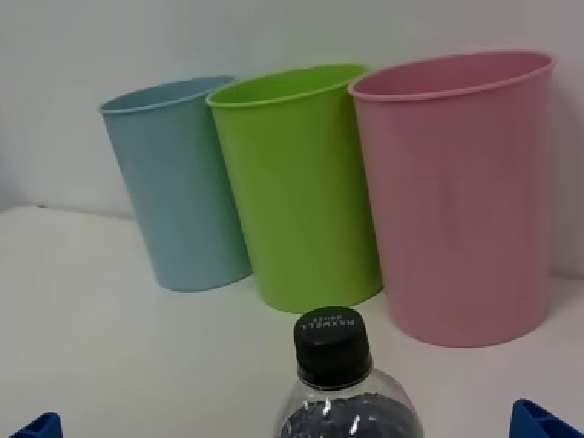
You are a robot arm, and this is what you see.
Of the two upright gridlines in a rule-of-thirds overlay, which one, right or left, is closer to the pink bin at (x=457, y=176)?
right
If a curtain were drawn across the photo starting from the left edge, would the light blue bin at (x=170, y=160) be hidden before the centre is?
yes
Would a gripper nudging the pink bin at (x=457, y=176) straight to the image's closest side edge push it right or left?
right
